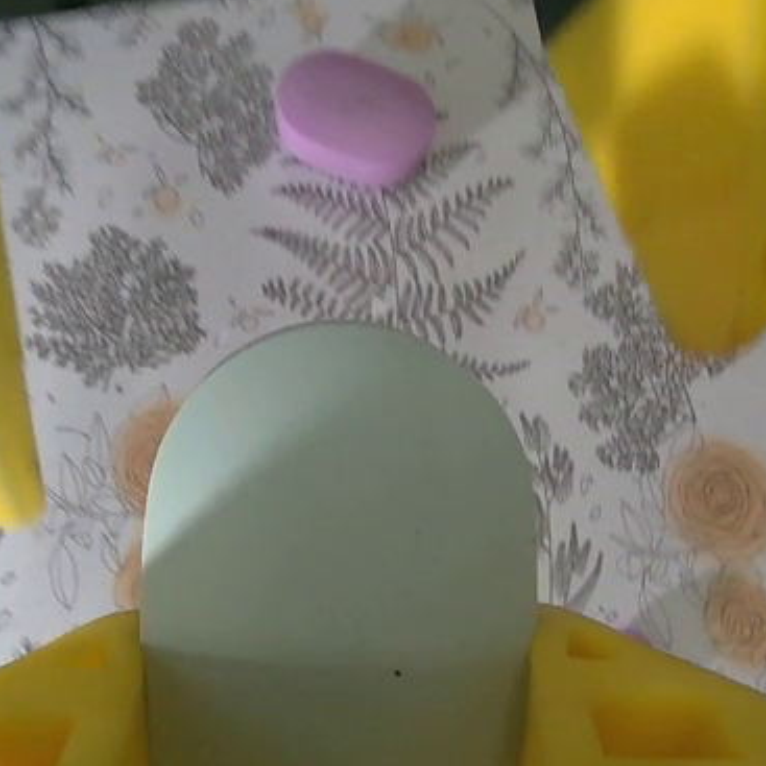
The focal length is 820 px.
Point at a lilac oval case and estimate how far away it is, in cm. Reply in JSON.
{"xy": [353, 120], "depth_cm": 29.2}
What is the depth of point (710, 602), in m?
0.279
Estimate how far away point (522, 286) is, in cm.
30.5
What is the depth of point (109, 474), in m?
0.279
